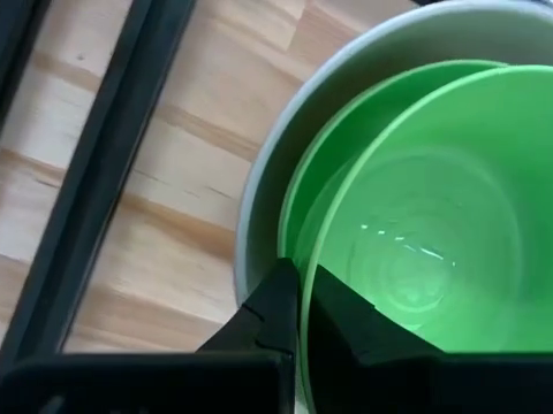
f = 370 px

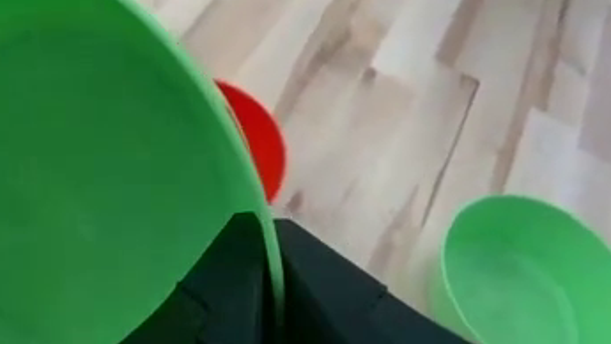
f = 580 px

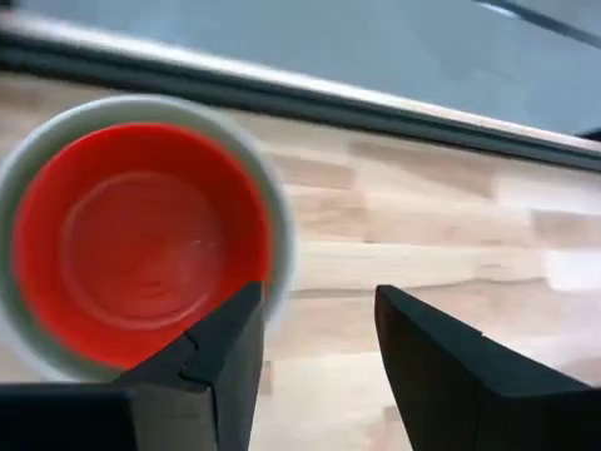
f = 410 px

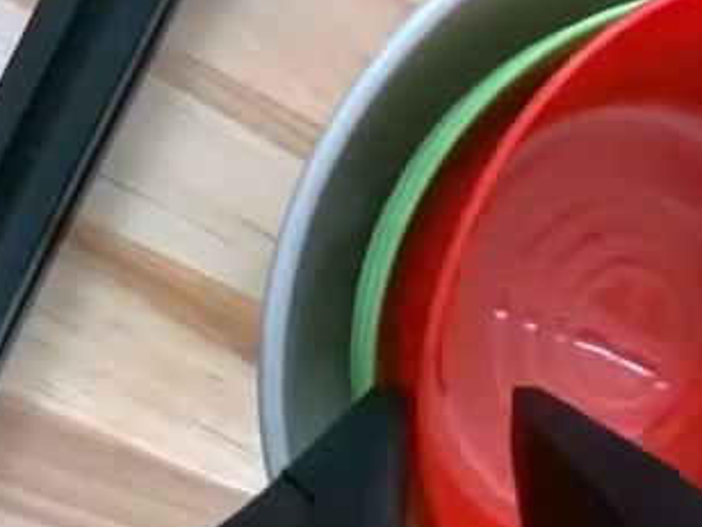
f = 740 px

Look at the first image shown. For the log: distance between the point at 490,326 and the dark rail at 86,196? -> 170 mm
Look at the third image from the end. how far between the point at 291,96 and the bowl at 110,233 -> 327 mm
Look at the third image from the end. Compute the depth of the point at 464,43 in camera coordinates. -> 547 mm
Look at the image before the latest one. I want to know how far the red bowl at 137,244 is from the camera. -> 247 mm
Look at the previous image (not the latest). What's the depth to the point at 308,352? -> 309 mm
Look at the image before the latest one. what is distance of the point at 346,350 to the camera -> 324 mm
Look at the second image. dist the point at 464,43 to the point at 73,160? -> 471 mm
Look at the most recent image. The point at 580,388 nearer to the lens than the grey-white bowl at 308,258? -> no
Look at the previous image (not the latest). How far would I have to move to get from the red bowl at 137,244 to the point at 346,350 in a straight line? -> 180 mm
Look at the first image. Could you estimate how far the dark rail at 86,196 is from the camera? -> 151 mm
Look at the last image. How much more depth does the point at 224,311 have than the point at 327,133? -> 73 mm
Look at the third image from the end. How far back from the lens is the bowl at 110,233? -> 142 mm
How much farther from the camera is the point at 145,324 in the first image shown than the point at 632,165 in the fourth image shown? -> 30 mm
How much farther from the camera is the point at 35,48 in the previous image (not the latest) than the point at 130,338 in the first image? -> 78 mm
